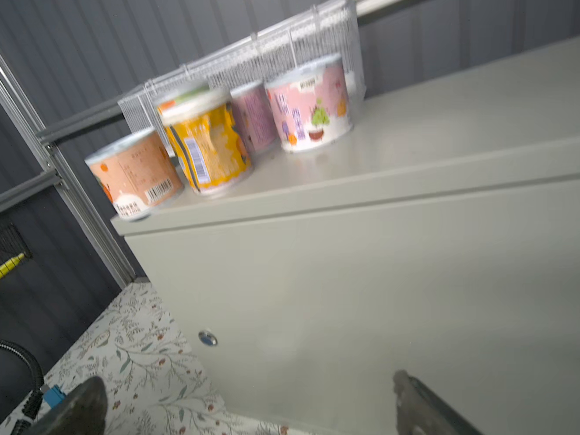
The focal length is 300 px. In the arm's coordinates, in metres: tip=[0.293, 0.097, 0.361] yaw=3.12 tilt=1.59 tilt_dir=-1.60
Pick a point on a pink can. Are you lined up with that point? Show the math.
Pink can: at (307, 94)
Going straight down, the gripper lands at: (253, 402)
Gap right in the picture: about 0.071 m
Gap up in the picture: about 0.216 m
Picture right, in the arm's axes = (cos(yaw), sin(yaw)) = (cos(3.12), sin(3.12)) = (-1.000, 0.022)
Picture up, in the arm's axes = (-sin(yaw), cos(yaw)) = (-0.022, -1.000)
Move = gap right * picture right + gap up * picture up = 0.071 * (-1.000, 0.022) + 0.216 * (-0.022, -1.000) = (-0.076, -0.214) m
Target = tip + move = (0.293, 0.097) + (-0.076, -0.214) = (0.217, -0.117) m
Distance to move = sqrt((-0.076)^2 + (-0.214)^2) = 0.227 m
Lined up (within 0.02 m)? 0.227 >= 0.02, so no
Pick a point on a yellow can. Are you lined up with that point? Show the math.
Yellow can: at (208, 147)
Going straight down, the gripper lands at: (253, 402)
Gap right in the picture: about -0.023 m
Gap up in the picture: about 0.193 m
Picture right, in the arm's axes = (cos(yaw), sin(yaw)) = (cos(3.12), sin(3.12)) = (-1.000, 0.022)
Picture up, in the arm's axes = (-sin(yaw), cos(yaw)) = (-0.022, -1.000)
Move = gap right * picture right + gap up * picture up = -0.023 * (-1.000, 0.022) + 0.193 * (-0.022, -1.000) = (0.019, -0.194) m
Target = tip + move = (0.293, 0.097) + (0.019, -0.194) = (0.312, -0.097) m
Distance to move = sqrt(0.019^2 + (-0.194)^2) = 0.195 m
Lined up (within 0.02 m)? 0.195 >= 0.02, so no
